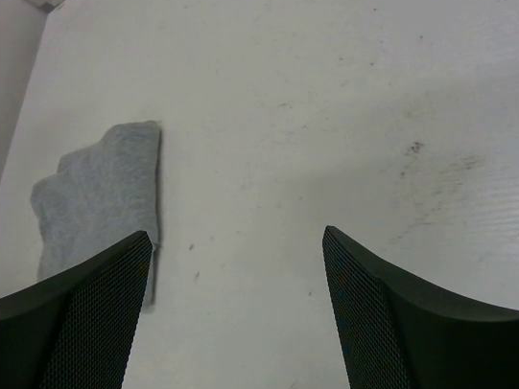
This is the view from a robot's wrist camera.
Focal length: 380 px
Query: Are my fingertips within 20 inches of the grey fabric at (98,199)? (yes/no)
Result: Yes.
